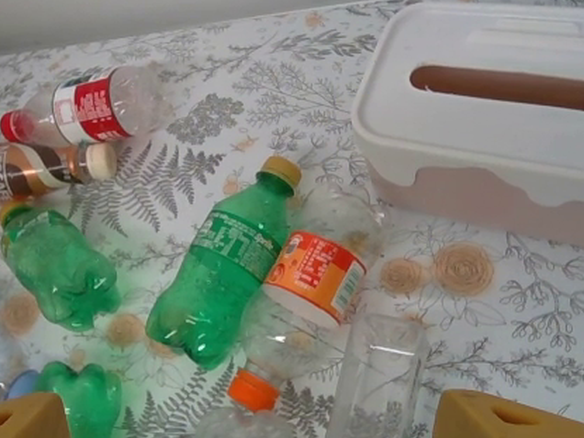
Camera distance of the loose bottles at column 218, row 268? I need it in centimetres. 36.7cm.
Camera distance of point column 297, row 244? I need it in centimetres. 36.2cm.
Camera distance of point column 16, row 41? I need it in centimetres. 69.3cm.
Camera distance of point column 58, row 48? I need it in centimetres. 62.5cm.
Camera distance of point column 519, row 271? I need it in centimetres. 37.8cm.
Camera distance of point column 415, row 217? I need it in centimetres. 41.4cm.
